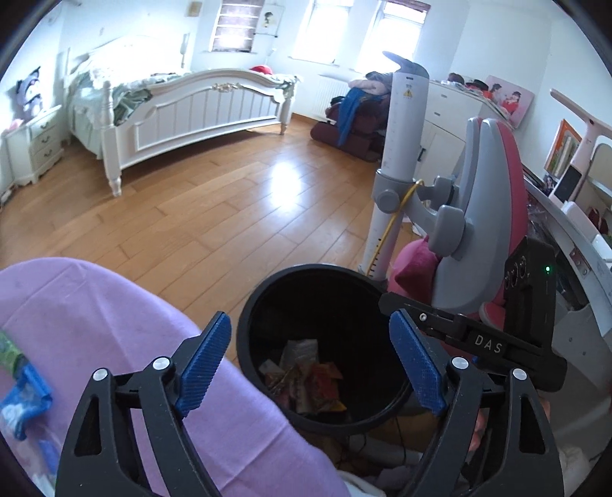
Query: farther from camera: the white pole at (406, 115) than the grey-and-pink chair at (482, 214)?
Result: yes
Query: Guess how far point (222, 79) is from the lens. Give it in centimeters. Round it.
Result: Depth: 127 centimeters.
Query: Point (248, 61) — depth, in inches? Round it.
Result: Looks like 104 inches.
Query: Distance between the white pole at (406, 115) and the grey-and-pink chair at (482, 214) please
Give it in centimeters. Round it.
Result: About 24 centimeters.
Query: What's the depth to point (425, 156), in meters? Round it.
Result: Depth: 1.77 meters.
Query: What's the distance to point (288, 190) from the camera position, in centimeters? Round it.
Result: Close to 147 centimeters.
